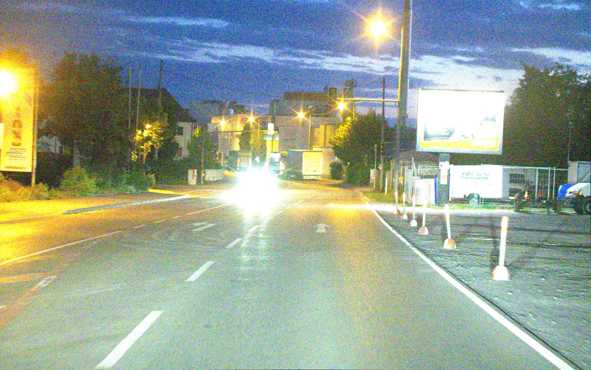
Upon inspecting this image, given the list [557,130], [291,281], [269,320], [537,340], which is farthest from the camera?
[557,130]

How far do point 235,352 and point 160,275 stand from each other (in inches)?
236

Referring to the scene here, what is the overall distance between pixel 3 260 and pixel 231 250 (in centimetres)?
424

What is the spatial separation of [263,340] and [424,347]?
142cm

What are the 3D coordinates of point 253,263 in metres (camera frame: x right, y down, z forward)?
(-0.62, 1.28, 16.53)

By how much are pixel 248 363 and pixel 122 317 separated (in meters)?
2.66

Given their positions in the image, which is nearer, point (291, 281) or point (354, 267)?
point (291, 281)

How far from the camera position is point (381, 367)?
808cm

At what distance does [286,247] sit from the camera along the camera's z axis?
66.5 ft

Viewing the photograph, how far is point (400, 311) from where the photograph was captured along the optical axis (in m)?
11.4

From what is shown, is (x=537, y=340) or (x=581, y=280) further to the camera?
(x=581, y=280)

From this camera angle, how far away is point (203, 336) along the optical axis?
31.1 feet

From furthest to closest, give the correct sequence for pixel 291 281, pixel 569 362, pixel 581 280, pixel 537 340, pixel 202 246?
1. pixel 202 246
2. pixel 581 280
3. pixel 291 281
4. pixel 537 340
5. pixel 569 362

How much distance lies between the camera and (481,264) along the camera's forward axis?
685 inches

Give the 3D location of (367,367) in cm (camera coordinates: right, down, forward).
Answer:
(56, 139, 797)

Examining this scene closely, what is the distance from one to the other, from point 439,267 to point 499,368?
8.34 m

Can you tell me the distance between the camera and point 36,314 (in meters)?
10.7

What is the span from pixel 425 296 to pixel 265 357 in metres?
4.67

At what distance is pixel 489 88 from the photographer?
47.5 m

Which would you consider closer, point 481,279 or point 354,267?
point 481,279

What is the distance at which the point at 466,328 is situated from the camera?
1017 cm

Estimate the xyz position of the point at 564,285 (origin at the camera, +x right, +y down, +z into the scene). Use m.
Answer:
(3.75, 1.43, 14.61)

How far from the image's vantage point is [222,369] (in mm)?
8012
